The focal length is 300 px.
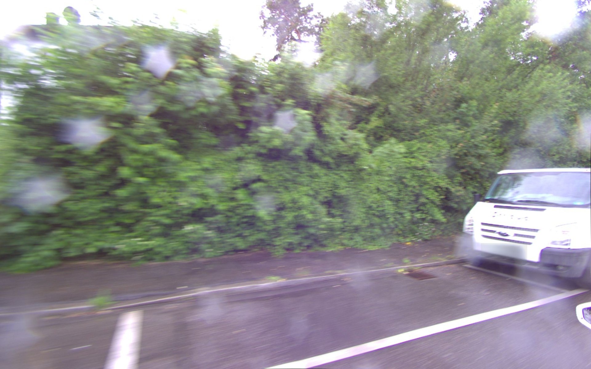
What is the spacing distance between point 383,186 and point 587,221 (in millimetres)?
4054

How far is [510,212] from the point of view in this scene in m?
5.25

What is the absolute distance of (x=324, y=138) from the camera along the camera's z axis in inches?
279

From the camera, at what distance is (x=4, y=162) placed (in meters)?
4.54

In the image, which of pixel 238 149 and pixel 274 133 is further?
pixel 238 149

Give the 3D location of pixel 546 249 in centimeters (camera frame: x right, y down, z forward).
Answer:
(382, 92, 464)

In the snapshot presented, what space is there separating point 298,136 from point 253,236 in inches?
82.4

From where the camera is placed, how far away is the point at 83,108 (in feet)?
14.8

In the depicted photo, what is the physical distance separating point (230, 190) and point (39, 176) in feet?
9.71

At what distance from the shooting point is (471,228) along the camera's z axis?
559cm

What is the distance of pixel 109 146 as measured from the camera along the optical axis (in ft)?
16.5

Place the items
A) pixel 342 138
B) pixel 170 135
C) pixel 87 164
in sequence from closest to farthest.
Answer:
1. pixel 87 164
2. pixel 170 135
3. pixel 342 138

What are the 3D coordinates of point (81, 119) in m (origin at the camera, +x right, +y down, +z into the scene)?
(-3.44, -1.03, 4.83)

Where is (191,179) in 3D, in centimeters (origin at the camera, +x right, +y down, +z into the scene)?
(-193, -12, 550)

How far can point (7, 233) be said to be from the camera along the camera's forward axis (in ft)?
13.6

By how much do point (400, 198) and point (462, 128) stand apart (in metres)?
2.82

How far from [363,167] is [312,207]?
1.67 metres

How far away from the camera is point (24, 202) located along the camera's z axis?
4453 mm

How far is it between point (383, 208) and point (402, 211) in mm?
545

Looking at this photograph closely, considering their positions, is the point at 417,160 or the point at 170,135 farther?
the point at 417,160

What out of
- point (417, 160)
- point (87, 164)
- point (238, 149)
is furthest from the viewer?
point (417, 160)

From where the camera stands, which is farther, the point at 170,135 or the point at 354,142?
the point at 354,142

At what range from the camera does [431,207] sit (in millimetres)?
8099
